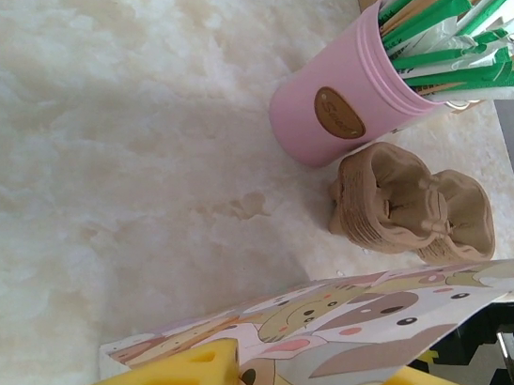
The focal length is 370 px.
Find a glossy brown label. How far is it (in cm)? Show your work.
Location: (340, 112)
Endpoints: (316, 93), (355, 138)
Size in pixels = sqrt((355 - 316)^2 + (138 - 93)^2) = 60 px
True size: about 5.6 cm
Depth = focal length * true size / size in pixels = 370 * 5.6 / 60 = 34.5 cm
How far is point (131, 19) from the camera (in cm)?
34.3
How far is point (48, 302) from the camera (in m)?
0.261
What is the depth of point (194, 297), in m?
0.318
